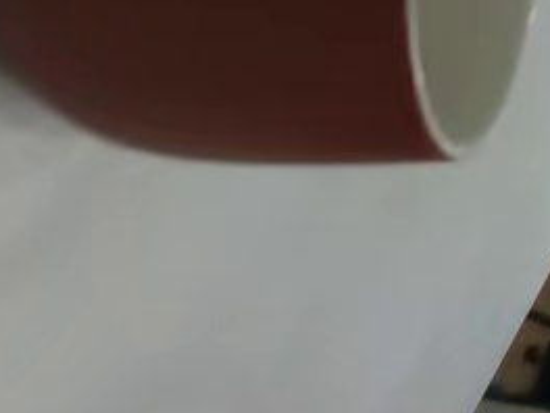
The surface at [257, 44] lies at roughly 20.4 centimetres from the camera.
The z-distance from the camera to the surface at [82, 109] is 23.3 centimetres.
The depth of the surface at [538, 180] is 62.8 centimetres.
